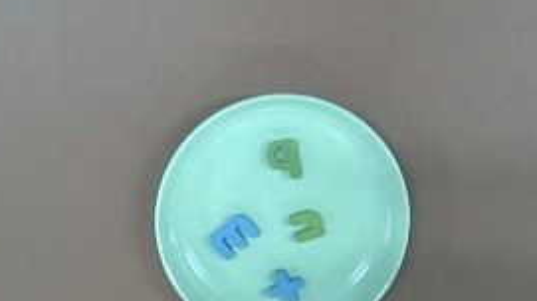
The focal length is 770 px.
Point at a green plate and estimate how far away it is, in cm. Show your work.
Position in the image: (282, 199)
Edges: (155, 219), (409, 219)
Span in pixels = 409 - 155 = 254 px
Real span: about 20.0 cm
Depth = focal length * real span / span in pixels = 770 * 20.0 / 254 = 60.6 cm
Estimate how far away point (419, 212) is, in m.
0.633
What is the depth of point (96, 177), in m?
0.618
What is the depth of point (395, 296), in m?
0.641
